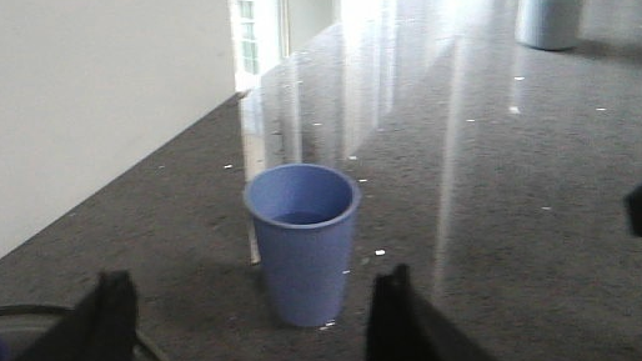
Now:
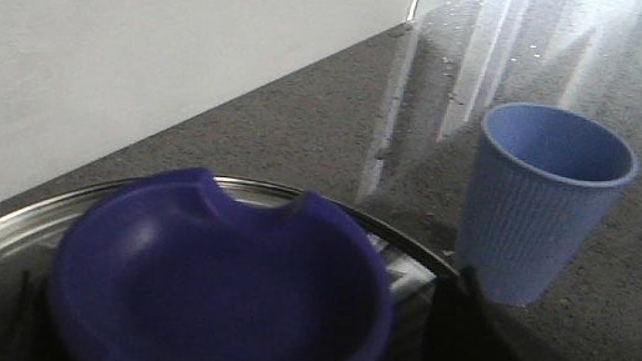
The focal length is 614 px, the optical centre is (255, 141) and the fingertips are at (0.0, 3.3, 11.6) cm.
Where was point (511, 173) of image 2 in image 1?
[268, 230]
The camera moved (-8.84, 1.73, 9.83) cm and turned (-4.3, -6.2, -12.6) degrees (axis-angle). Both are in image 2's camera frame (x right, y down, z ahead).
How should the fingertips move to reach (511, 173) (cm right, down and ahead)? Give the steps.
Match in image 1: (268, 230)
Lens distortion: small
With the camera's turn undone = (268, 230) rotated by (4.3, 6.2, 12.6) degrees = (319, 192)
Shift in x = 319 - 511 = -192 px
Pixels from centre = 319 - 255 = 64 px
Depth = (focal length × move right - pixels from centre × move ahead) / shift = (614 × (-8.84) - 64 × 9.83) / (-192) = (-5427.76 - 629.12) / (-192) = -6056.88 / (-192) = 31.5 cm
Right of the camera = (x - centre x) × depth / focal length = (511 - 255) × 31.5 / 614 = 13.1 cm
Down from the camera = (y - centre y) × depth / focal length = (173 - 141) × 31.5 / 614 = 1.6 cm
From the fingertips = (right, down, depth) - fingertips = (13.1, 1.6, 31.5) - (0.0, 3.3, 11.6) = (13.1, -1.7, 19.9) cm
If I closed now, would that point be between the fingertips? no
